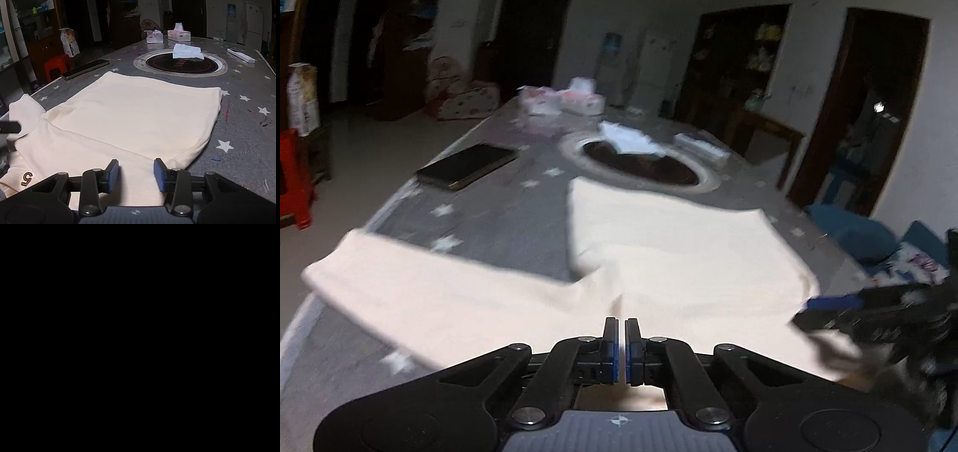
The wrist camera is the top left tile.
Looking at the white folded cloth at (188, 52) and the round dark inset at (157, 65), the camera sits closer to the round dark inset.
Seen from the camera, the red stool at (57, 66) lies at a depth of 177 centimeters.
Relative to the camera, the white remote at (241, 55) sits at a depth of 50 centimeters.
Looking at the cream garment at (135, 109) and point (89, 135), the camera sits closer to point (89, 135).
The distance from the camera to point (18, 168) is 16 centimeters.
Looking through the camera, the grey star-patterned table at (252, 131) is about 20 centimeters away.
